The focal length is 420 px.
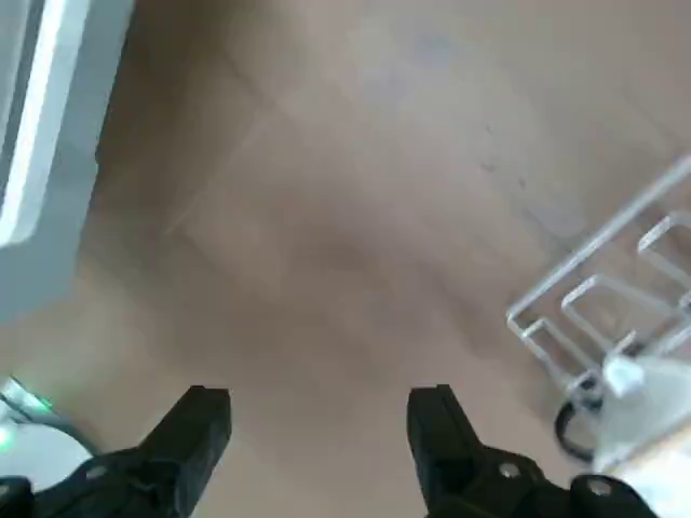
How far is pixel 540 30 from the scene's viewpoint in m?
0.363

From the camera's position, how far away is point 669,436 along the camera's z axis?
0.267 metres

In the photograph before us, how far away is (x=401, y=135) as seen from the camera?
39.9 cm

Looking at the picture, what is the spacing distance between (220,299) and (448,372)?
26.5 cm

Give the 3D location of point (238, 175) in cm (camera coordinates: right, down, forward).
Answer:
(-11.4, -9.1, 42.8)

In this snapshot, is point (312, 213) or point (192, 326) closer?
point (312, 213)

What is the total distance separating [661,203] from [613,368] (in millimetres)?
203

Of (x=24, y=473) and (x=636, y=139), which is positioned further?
(x=24, y=473)

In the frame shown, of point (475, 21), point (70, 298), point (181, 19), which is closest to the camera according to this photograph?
point (475, 21)

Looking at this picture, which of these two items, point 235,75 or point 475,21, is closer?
point 475,21

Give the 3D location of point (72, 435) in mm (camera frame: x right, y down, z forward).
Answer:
(-363, 226, 544)

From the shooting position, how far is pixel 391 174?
40.9 cm

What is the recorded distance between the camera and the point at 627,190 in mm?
387

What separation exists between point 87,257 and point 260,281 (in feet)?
0.673

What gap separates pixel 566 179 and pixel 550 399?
0.234 metres

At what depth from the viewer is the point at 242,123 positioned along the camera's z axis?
414mm

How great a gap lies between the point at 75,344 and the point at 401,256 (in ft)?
1.347

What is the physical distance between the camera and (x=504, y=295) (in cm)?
42.7

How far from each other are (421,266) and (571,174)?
165mm

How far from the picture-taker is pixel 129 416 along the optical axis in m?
0.525

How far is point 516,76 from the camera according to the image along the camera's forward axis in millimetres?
374

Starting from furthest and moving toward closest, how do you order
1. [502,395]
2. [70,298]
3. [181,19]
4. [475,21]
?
[70,298]
[502,395]
[181,19]
[475,21]

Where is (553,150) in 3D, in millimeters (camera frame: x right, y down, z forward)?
(190, -105, 386)
